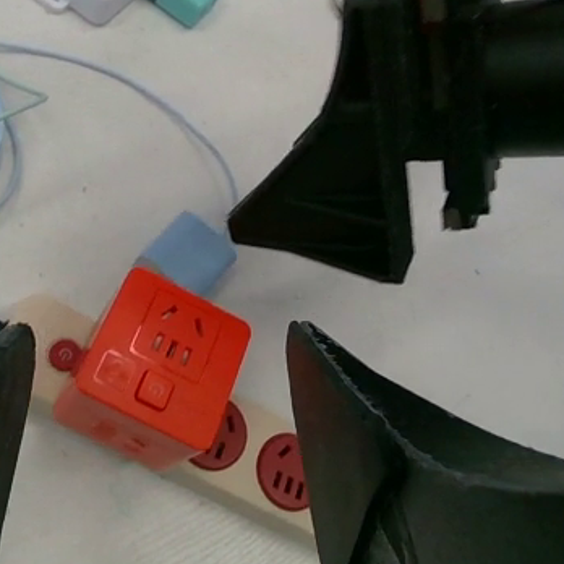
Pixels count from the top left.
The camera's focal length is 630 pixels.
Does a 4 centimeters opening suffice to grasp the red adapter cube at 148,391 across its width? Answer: no
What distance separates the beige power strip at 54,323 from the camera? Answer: Around 30.4 centimeters.
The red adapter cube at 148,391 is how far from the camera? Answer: 24.0 centimeters from the camera.
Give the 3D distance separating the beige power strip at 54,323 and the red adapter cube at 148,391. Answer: About 8.3 centimeters, straight-line.
